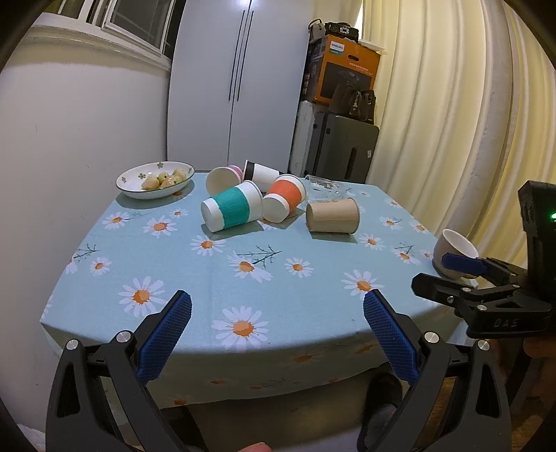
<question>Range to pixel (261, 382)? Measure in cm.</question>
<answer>26.5 cm</answer>
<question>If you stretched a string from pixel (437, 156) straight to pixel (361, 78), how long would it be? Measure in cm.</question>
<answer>80.7 cm</answer>
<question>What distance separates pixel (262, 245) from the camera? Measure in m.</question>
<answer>0.344 m</answer>
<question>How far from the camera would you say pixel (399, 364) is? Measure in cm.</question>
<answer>6.6 cm</answer>
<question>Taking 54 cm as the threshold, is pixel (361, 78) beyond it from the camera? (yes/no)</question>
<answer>yes</answer>
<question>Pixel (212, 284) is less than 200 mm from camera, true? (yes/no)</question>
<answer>no</answer>
